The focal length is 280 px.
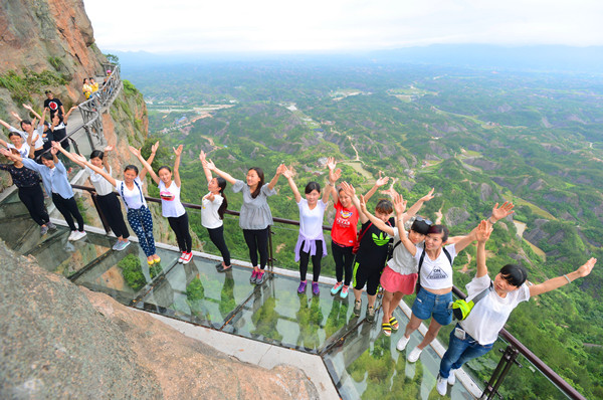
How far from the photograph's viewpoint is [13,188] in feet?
21.8

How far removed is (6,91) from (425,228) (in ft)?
44.0

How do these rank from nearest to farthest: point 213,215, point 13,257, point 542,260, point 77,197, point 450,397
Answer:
point 13,257 < point 450,397 < point 213,215 < point 77,197 < point 542,260

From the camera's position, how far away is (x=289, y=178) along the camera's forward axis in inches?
156

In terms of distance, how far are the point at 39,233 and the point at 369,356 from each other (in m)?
6.35

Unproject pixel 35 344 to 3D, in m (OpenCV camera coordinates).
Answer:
(-1.20, 0.65, 1.25)

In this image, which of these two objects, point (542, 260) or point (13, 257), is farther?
point (542, 260)

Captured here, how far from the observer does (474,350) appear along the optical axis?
300 cm

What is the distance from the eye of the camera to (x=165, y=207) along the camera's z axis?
4.43 metres

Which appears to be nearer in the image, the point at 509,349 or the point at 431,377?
the point at 509,349

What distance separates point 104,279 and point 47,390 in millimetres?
3982

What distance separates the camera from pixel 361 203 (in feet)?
11.5

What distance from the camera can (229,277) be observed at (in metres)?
4.66

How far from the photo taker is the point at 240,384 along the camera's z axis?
2367 mm

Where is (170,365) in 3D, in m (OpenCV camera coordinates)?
(-1.03, 1.30, 2.19)

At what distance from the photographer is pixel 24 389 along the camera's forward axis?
44.1 inches

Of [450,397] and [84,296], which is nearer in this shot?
[84,296]

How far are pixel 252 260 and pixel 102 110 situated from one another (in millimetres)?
13095

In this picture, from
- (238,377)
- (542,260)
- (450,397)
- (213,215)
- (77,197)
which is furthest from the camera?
(542,260)

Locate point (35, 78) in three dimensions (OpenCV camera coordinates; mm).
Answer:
(-10934, -4981, 11406)

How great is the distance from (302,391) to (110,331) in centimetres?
202

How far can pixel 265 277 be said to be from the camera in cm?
471

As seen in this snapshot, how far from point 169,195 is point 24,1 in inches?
650
